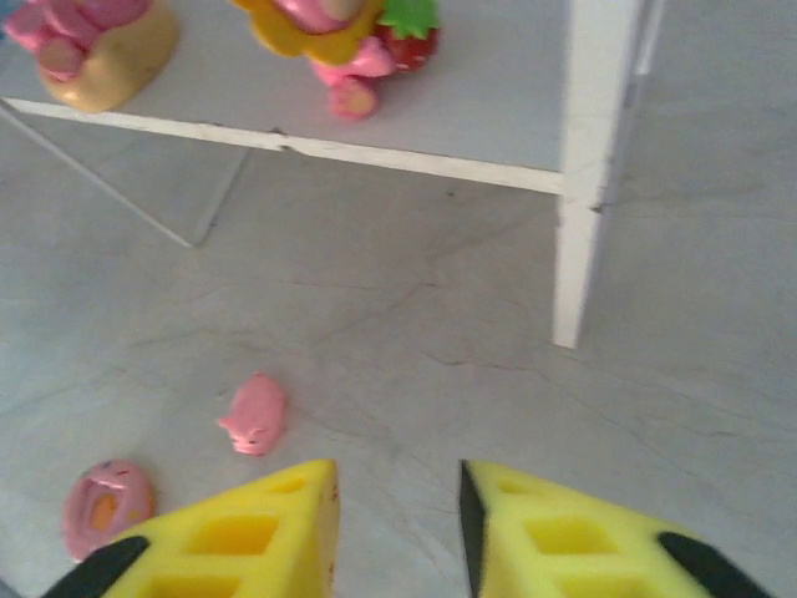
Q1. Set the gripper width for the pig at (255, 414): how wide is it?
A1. About 3.7 cm across.

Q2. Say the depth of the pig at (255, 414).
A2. 29.2 cm, roughly.

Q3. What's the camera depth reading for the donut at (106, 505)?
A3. 30.5 cm.

